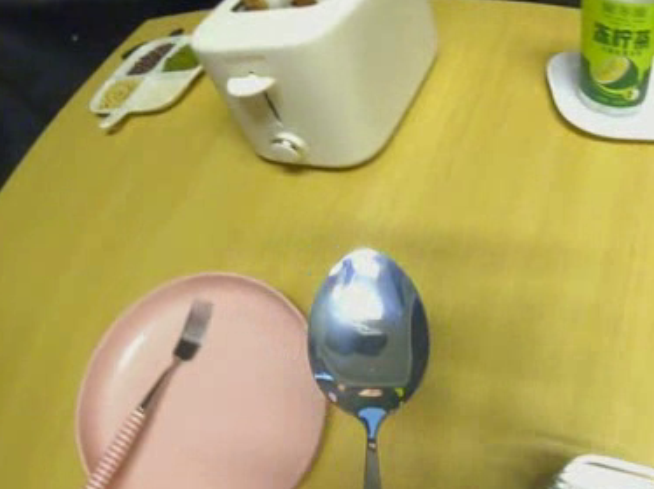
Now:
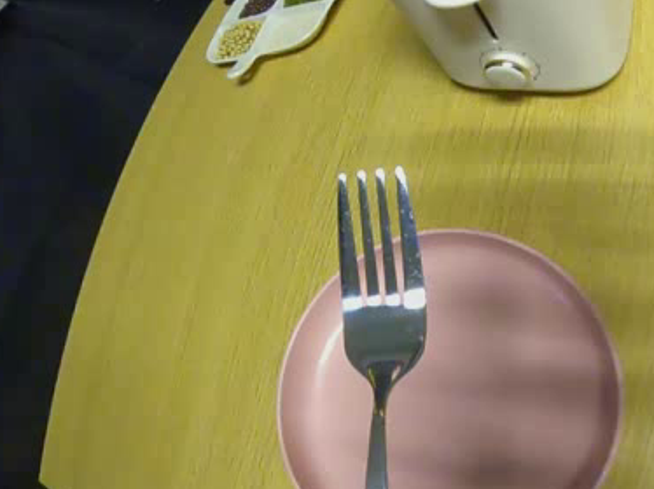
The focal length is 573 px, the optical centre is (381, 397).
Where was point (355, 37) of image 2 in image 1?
[204, 106]
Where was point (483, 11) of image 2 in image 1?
[270, 100]
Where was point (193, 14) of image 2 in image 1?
[93, 63]
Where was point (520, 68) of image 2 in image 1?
[295, 147]
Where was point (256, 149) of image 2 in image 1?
[103, 191]
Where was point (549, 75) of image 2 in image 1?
[318, 154]
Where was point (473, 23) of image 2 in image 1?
[263, 108]
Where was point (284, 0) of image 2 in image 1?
[164, 65]
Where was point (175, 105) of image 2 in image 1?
[55, 143]
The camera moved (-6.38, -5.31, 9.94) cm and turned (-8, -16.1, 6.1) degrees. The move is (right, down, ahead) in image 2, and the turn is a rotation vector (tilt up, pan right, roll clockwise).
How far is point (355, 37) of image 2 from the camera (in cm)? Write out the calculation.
Same point in image 1: (204, 106)
Lens distortion: too large to triangulate
Depth ≈ 41.7 cm
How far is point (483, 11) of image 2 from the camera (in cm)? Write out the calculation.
Same point in image 1: (270, 100)
Lens distortion: too large to triangulate
Depth ≈ 23.9 cm
